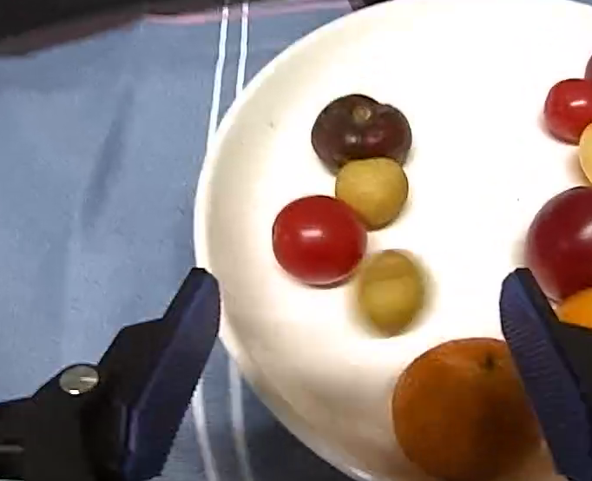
From where the picture was taken, point (245, 391) is about 17.8 centimetres away.
From where the picture was taken, point (352, 272) is about 18.7 centimetres away.
Point (105, 79) lies at roughly 28.9 centimetres from the camera.
Of point (200, 285) and point (376, 47), the camera is closer to point (200, 285).
Point (263, 54) appears at a camera distance of 29.1 centimetres.
Relative to the camera, point (187, 3) sits at a depth of 32.7 centimetres.
The segment joining point (263, 54) and point (376, 47) has a length of 7.5 centimetres.
